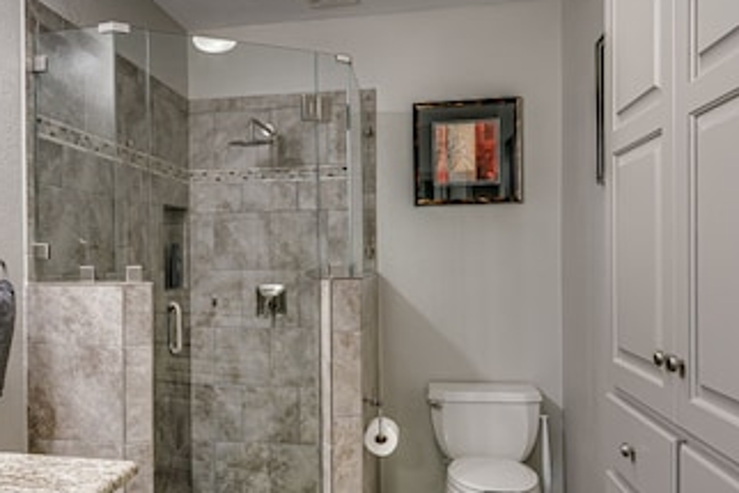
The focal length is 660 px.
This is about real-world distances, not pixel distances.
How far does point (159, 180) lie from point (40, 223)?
0.49m

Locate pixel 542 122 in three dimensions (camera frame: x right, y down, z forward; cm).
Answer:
(80, -59, 331)

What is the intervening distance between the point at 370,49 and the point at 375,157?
0.56 metres

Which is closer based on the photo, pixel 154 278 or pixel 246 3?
pixel 154 278

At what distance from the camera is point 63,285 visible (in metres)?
2.01

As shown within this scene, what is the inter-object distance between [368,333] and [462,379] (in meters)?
0.83

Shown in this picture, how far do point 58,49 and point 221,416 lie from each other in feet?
4.76

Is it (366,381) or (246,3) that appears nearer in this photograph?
(366,381)

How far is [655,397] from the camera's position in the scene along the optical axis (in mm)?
1332

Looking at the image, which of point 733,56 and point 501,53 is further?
point 501,53

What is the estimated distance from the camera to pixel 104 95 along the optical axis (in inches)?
85.6

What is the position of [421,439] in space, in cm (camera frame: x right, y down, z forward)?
(24, 97, 334)

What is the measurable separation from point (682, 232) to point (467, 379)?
7.24ft

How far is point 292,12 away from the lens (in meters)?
3.30

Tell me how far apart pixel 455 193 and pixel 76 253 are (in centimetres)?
186

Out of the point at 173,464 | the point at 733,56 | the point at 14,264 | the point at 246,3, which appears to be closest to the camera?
the point at 733,56

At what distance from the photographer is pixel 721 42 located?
1.08 metres

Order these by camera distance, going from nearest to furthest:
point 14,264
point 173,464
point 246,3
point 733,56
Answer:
point 733,56, point 14,264, point 173,464, point 246,3

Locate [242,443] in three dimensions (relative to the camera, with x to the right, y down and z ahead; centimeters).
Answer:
(-51, 77, 251)

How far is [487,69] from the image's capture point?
3.34m

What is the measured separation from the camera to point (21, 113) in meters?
1.95

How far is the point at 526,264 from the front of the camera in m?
3.32

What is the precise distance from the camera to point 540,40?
3320 mm
